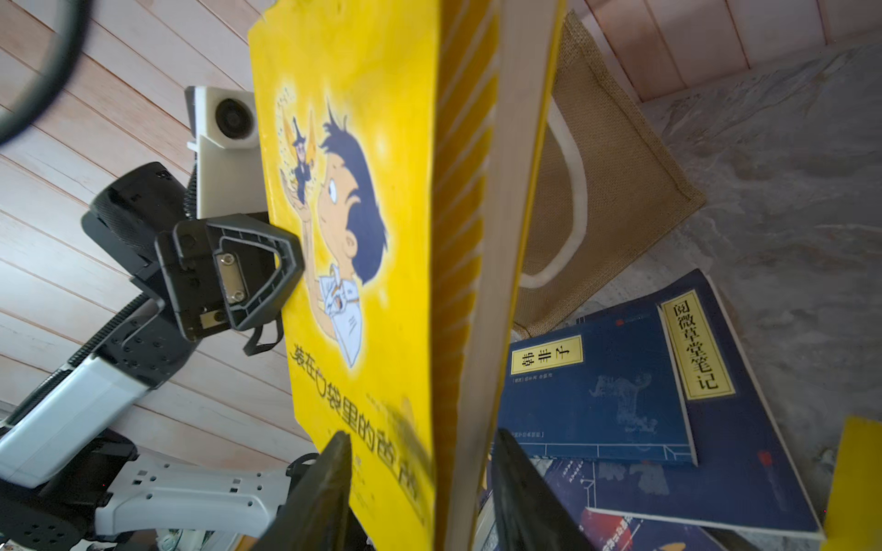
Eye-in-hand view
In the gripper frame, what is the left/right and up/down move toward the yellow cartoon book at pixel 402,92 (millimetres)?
The in-plane displacement from the gripper axis to the yellow cartoon book at pixel 402,92 amounts to 6 mm to the left and 90 mm up.
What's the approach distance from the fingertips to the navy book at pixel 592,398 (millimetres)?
Moving straight along its axis, the tool tip reaches the level of the navy book at pixel 592,398 after 153 mm.
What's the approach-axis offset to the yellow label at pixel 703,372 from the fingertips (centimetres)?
The approach-axis offset between the TCP and the yellow label at pixel 703,372 is 12.6 cm.
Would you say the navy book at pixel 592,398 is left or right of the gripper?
To grasp the navy book at pixel 592,398, the jaws have to slide right.
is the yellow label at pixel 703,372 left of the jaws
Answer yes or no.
no
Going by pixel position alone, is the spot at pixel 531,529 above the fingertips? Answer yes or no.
No.
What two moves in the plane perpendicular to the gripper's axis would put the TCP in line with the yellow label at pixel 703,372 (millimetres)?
To center the yellow label at pixel 703,372 on the tool axis, the gripper moves 222 mm to the right and 89 mm down.
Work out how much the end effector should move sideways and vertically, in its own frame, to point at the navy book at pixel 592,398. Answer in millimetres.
The alignment correction needed for the navy book at pixel 592,398 in the gripper's frame is 160 mm to the right and 146 mm down.
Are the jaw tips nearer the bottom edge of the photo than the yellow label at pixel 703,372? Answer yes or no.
Yes.
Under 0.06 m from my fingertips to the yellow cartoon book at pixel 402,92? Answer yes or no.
no
